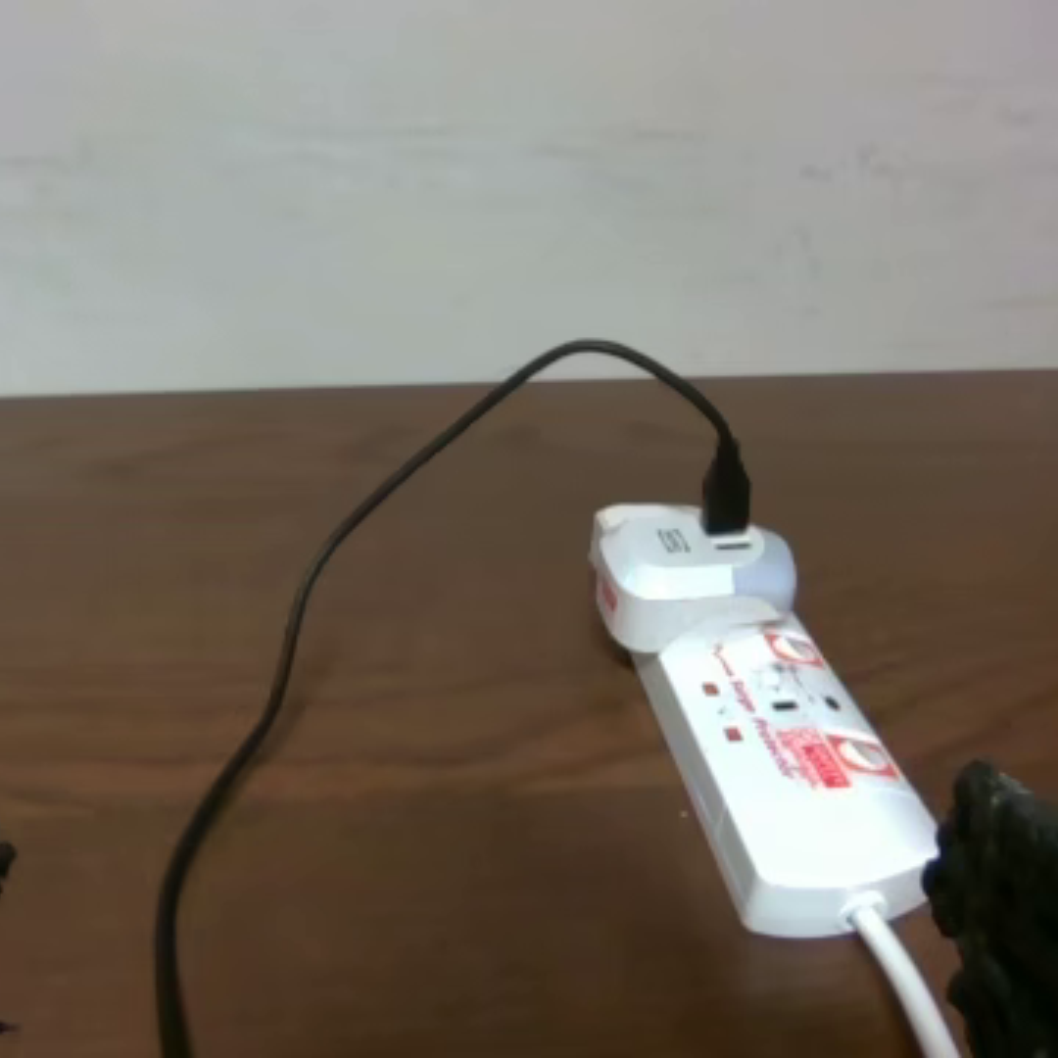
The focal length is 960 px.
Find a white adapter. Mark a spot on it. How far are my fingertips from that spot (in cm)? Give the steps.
Where the fingertips would meet: at (436, 875), depth ≈ 9.5 cm
White adapter: at (809, 806), depth ≈ 28.3 cm
Forward = object depth - fingertip depth = 28.3 - 9.5 = 18.8 cm
Right of the fingertips ≈ 11.1 cm
Down from the fingertips ≈ 4.9 cm
Distance = √(forward² + right² + down²) = √(18.8² + 11.1² + 4.9²) = 22.4 cm
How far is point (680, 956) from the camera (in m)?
0.27
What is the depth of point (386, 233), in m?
0.57
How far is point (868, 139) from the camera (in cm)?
56.8
